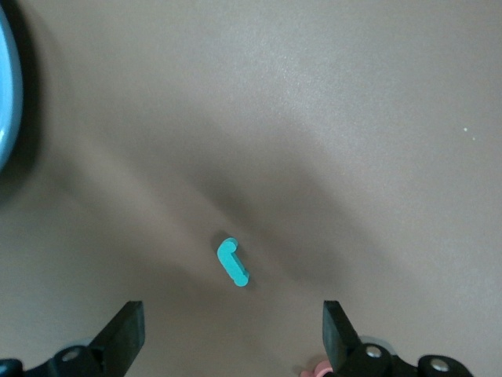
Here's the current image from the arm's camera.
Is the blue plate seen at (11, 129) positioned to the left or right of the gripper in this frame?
left
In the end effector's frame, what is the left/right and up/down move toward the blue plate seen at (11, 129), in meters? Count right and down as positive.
-0.135, -0.098
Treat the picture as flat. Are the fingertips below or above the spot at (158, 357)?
above
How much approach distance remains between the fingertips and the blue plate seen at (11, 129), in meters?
0.025
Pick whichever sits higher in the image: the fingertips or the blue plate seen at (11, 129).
the blue plate seen at (11, 129)
